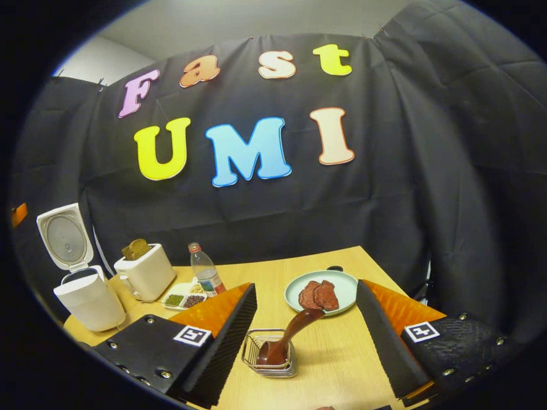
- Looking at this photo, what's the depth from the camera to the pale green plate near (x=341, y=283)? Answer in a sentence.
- Seen from the camera, the pale green plate near (x=341, y=283) lies at a depth of 50.1 cm.
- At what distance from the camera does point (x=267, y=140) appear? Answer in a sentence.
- From the lens, point (x=267, y=140) is about 87.1 cm away.
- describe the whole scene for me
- A gripper with two black and orange fingers is over a light wood table, with a wire basket holding a reddish-brown utensil between them. Behind it are a white appliance with its lid up, a white toaster with bread in it, a bottle, a small divided dish and a pale plate with brown slices of food. A black cloth backdrop has colourful letters spelling Fast UMI.
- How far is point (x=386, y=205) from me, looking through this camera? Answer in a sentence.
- Point (x=386, y=205) appears at a camera distance of 82.0 cm.
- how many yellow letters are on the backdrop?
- There are two yellow letters, the t and the U.
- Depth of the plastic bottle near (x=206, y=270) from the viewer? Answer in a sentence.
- The plastic bottle near (x=206, y=270) is at a depth of 48.5 cm.
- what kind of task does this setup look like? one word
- Cooking
